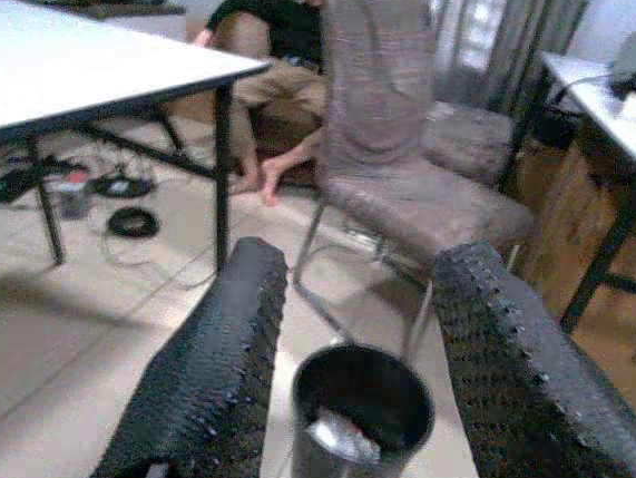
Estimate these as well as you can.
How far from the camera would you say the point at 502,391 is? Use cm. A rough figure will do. 7cm
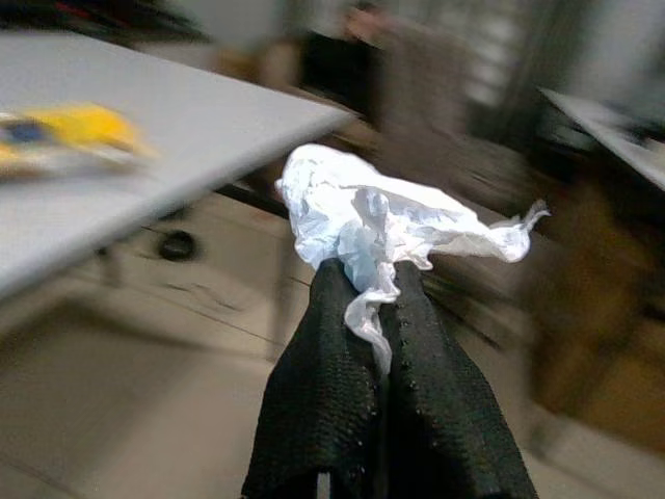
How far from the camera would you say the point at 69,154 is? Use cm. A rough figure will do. 38cm
